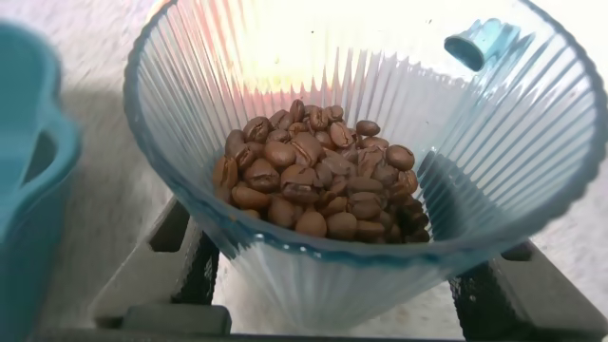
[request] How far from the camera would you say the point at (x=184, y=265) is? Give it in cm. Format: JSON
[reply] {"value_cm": 7.7}
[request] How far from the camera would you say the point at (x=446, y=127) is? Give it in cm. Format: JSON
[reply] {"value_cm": 12.4}
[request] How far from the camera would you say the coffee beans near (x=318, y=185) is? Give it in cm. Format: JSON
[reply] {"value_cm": 10.4}
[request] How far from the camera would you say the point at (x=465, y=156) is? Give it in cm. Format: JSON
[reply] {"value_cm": 11.4}
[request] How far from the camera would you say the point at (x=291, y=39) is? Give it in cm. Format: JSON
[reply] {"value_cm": 12.2}
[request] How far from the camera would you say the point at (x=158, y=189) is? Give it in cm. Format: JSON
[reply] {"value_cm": 21.5}
